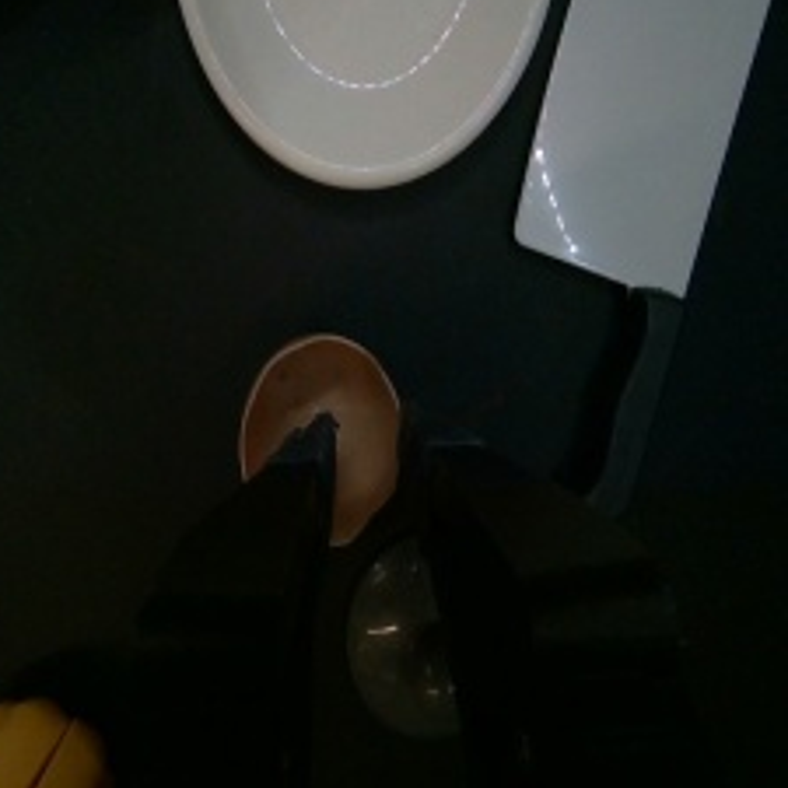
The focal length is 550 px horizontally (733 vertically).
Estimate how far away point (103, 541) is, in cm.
17.7
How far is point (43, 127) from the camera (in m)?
0.16
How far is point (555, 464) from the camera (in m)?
0.17
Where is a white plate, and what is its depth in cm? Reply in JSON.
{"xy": [369, 50], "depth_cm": 15.3}
